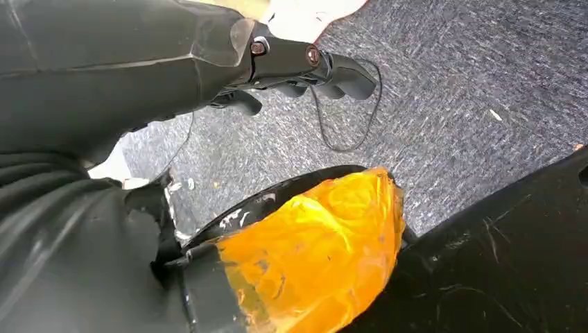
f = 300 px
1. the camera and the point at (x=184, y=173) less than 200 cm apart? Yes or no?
Yes
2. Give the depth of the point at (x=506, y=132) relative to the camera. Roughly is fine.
49 cm
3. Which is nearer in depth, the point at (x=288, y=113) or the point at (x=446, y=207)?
The point at (x=446, y=207)
